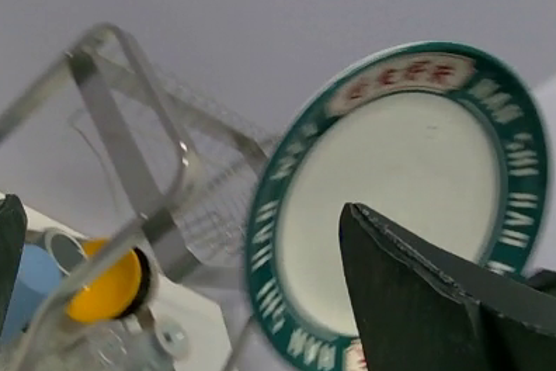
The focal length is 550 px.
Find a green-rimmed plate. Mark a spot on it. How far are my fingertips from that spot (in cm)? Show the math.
Where the fingertips would meet: at (181, 211), depth ≈ 14.9 cm
Green-rimmed plate: at (424, 134), depth ≈ 30.6 cm
Forward = object depth - fingertip depth = 30.6 - 14.9 = 15.7 cm
Right of the fingertips ≈ 13.0 cm
Down from the fingertips ≈ -2.4 cm
Straight-line distance = √(forward² + right² + down²) = √(15.7² + 13.0² + (-2.4)²) = 20.5 cm
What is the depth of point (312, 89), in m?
0.909
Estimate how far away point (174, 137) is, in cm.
43.0
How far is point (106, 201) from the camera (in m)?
0.962
